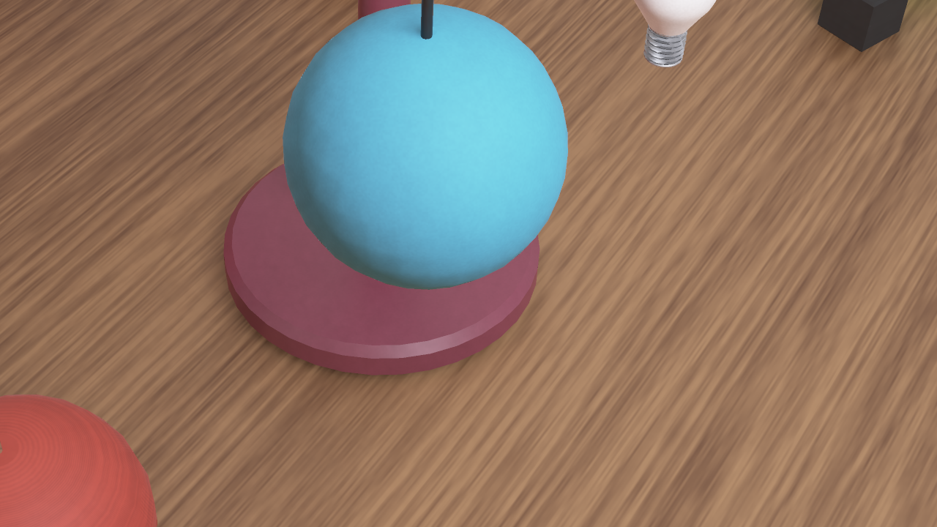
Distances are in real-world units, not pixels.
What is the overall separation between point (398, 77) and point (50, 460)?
14.4cm

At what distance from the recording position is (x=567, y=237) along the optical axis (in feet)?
1.846

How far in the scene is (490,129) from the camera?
336mm

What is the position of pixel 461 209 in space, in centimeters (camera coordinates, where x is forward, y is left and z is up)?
(33.8, 0.2, 1.2)

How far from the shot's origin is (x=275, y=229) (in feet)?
1.767

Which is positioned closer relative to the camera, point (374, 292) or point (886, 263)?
point (374, 292)

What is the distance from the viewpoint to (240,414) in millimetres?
497

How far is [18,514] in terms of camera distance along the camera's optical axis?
1.275ft

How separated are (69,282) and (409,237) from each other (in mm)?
231

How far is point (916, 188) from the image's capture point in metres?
0.590

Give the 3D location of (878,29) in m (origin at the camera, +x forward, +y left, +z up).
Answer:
(0.648, -0.170, 0.097)

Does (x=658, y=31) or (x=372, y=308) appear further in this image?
(x=372, y=308)

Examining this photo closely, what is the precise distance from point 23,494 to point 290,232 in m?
0.170

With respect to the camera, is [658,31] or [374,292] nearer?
[658,31]

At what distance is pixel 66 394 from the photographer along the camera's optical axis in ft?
1.640

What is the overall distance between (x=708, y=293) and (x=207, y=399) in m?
0.177

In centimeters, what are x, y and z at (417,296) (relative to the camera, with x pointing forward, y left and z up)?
(51.8, 1.7, -1.1)

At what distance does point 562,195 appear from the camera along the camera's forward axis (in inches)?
22.79

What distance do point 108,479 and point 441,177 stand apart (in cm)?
13.5

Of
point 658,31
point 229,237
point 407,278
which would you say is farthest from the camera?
point 229,237

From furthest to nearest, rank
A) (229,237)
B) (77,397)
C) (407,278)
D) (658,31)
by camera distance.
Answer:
(229,237) → (77,397) → (658,31) → (407,278)

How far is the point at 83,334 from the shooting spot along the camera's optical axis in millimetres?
519

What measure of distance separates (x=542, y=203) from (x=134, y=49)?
32.6cm
